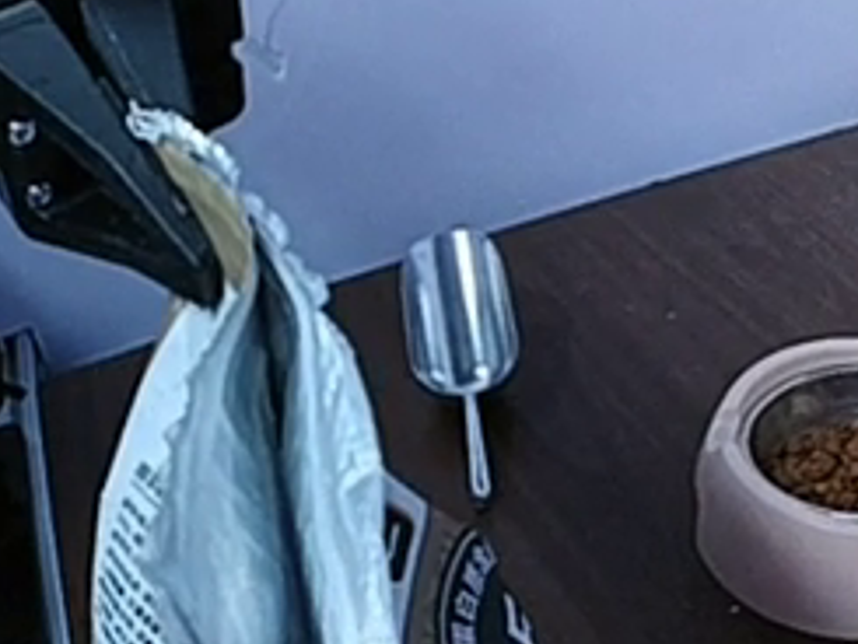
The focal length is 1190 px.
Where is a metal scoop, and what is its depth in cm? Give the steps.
Position in the image: (457, 306)
Edges: (418, 374), (516, 362)
Size in pixels = sqrt((516 - 418)^2 + (374 - 362)^2) = 99 px
Physical size ≈ 5.2 cm
Depth = focal length * physical size / size in pixels = 1190 * 5.2 / 99 = 62.5 cm
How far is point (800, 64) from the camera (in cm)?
84.4
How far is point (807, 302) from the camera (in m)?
0.665
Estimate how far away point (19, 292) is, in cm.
77.4
